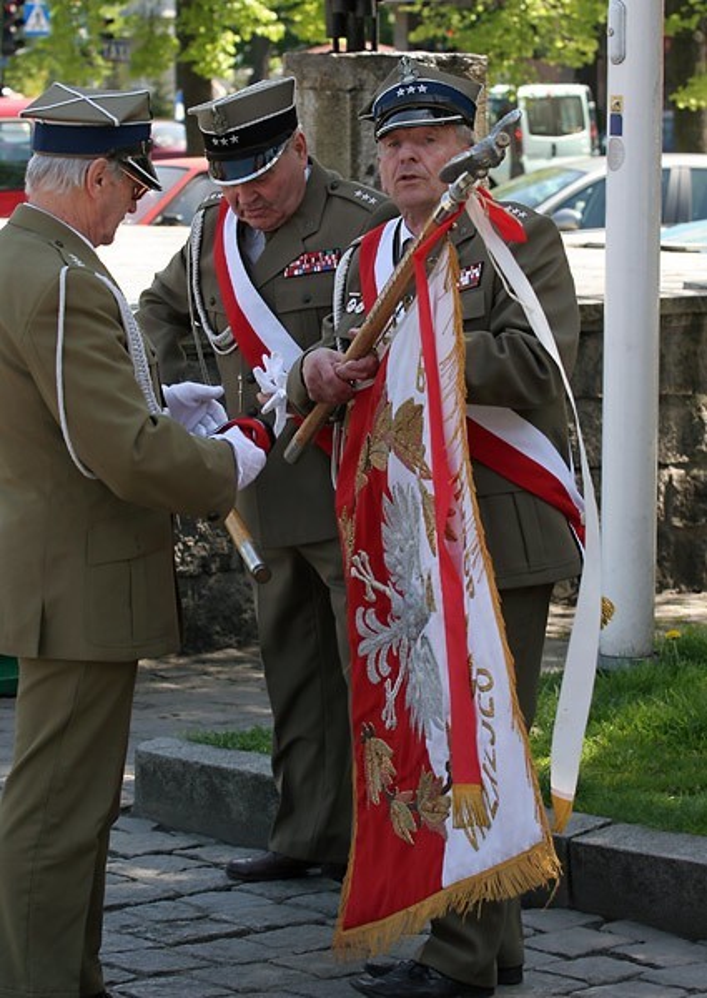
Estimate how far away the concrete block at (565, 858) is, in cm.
1017.6
